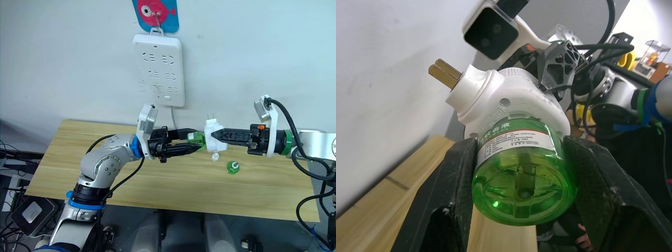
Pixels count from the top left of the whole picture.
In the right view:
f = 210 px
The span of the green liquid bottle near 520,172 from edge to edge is 3.6 centimetres.
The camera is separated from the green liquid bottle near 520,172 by 7.9 centimetres.
